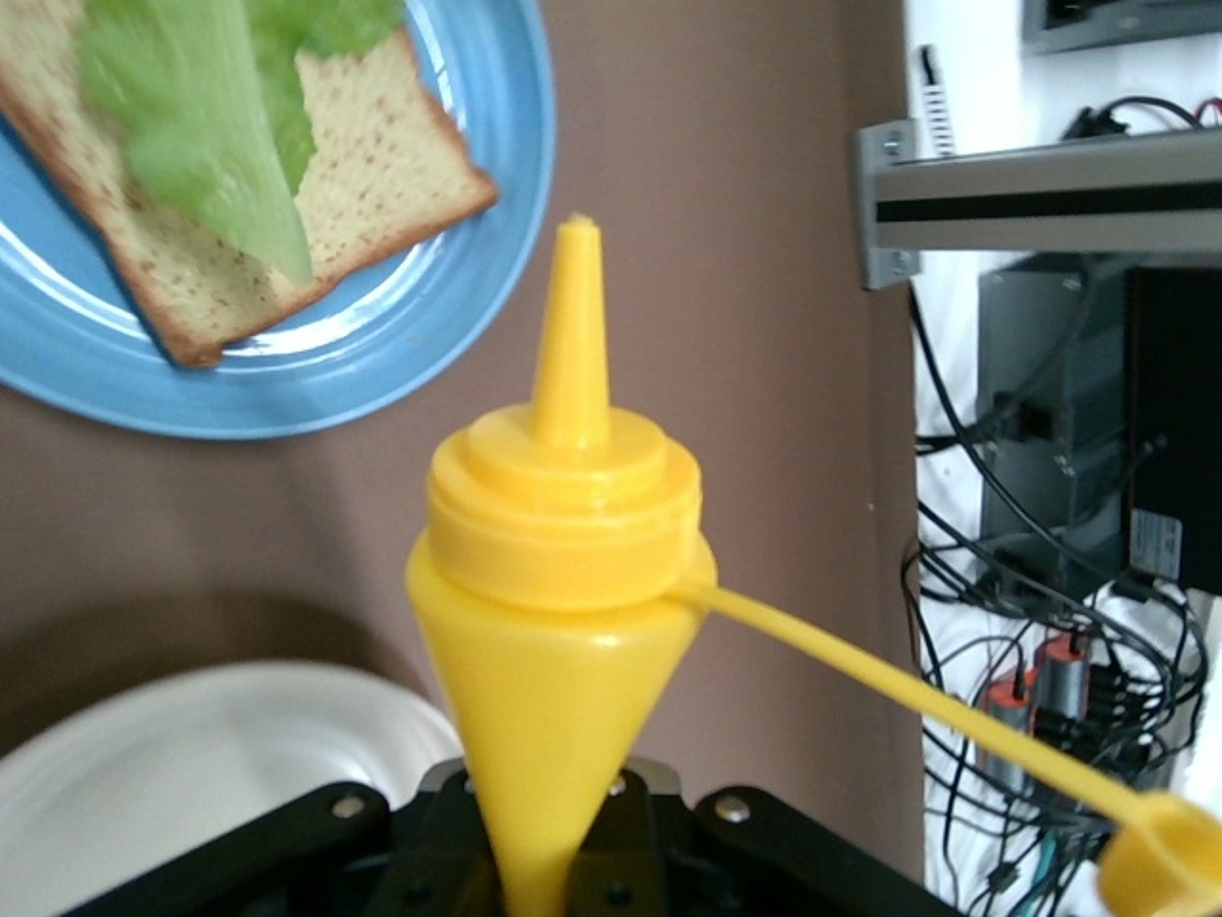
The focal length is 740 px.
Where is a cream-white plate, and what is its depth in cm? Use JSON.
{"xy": [159, 768], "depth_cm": 25.0}
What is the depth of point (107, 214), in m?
0.197
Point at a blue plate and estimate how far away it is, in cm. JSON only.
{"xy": [401, 319], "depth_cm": 25.6}
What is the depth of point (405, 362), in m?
0.254
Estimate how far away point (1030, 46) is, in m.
0.420
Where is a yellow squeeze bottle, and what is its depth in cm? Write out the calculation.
Location: (545, 562)
Edges: (429, 510), (693, 635)
Span in the image = √((693 − 429)² + (635 − 510)²) = 292 px
Actual span ≈ 3.7 cm
Depth = focal length × actual span ÷ span in the image = 740 × 3.7 ÷ 292 = 9.4 cm
